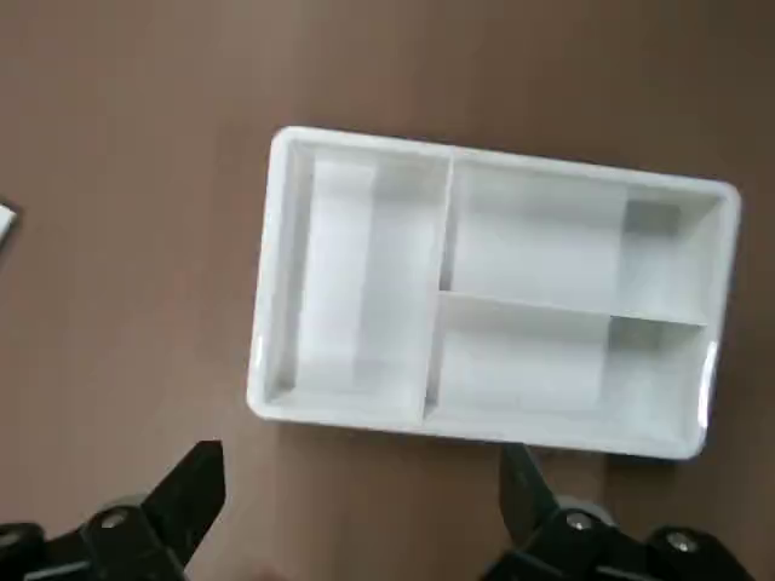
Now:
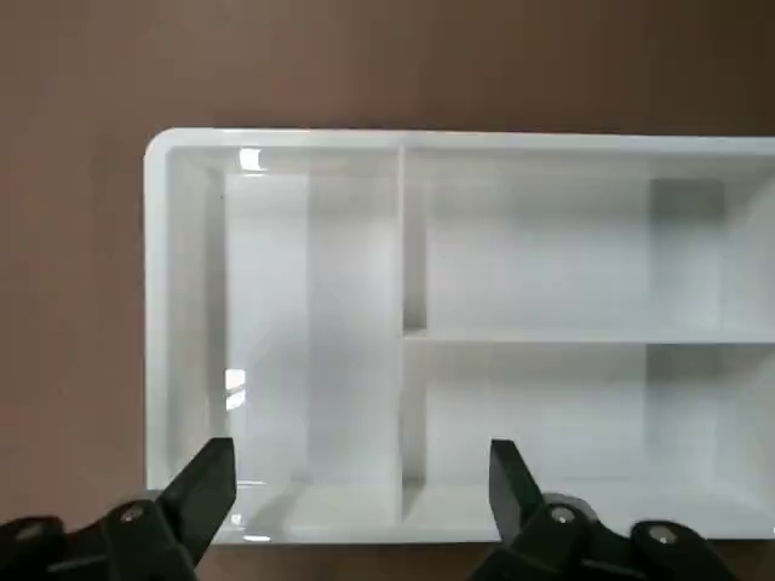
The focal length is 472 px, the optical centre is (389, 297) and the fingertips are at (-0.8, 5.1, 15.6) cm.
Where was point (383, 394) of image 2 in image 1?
[416, 333]
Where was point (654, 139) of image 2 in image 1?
[631, 173]
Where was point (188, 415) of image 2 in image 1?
[276, 340]
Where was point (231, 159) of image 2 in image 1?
[320, 149]
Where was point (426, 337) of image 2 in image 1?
[454, 293]
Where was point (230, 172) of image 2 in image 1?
[319, 159]
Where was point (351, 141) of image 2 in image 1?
[416, 149]
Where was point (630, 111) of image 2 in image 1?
[620, 148]
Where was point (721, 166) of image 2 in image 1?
[679, 197]
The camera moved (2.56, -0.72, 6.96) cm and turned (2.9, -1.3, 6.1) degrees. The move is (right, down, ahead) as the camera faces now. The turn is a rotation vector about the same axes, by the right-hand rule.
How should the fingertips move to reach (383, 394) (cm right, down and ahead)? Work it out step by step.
In image 1: (416, 333)
Lens distortion: small
Without the rotation = (416, 333) rotated by (-2.9, 1.3, -6.1) degrees = (432, 354)
Shift in x = 432 − 383 = 49 px
Pixels from centre = 432 − 389 = 43 px
Depth = (focal length × move right − pixels from centre × move ahead) ÷ shift = (472 × 2.56 − 43 × 6.96) ÷ 49 = (1208.32 − 299.28) ÷ 49 = 909.04 ÷ 49 = 18.6 cm
Right of the camera = (x − centre x) × depth ÷ focal length = (383 − 389) × 18.6 ÷ 472 = -0.2 cm
Down from the camera = (y − centre y) × depth ÷ focal length = (394 − 297) × 18.6 ÷ 472 = 3.8 cm
Offset = (right, down, depth) − fingertips = (-0.2, 3.8, 18.6) − (-0.8, 5.1, 15.6) = (0.6, -1.3, 3.0) cm
Between the fingers? no
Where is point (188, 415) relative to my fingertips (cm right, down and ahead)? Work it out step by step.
In image 1: (276, 340)
Lens distortion: small
Without the rotation = (276, 340) rotated by (-2.9, 1.3, -6.1) degrees = (293, 375)
Shift in x = 293 − 188 = 105 px
Pixels from centre = 293 − 389 = -96 px
Depth = (focal length × move right − pixels from centre × move ahead) ÷ shift = (472 × 2.56 − (-96) × 6.96) ÷ 105 = (1208.32 − (-668.16)) ÷ 105 = 1876.48 ÷ 105 = 17.9 cm
Right of the camera = (x − centre x) × depth ÷ focal length = (188 − 389) × 17.9 ÷ 472 = -7.6 cm
Down from the camera = (y − centre y) × depth ÷ focal length = (415 − 297) × 17.9 ÷ 472 = 4.5 cm
Offset = (right, down, depth) − fingertips = (-7.6, 4.5, 17.9) − (-0.8, 5.1, 15.6) = (-6.8, -0.6, 2.3) cm
Between the fingers? no
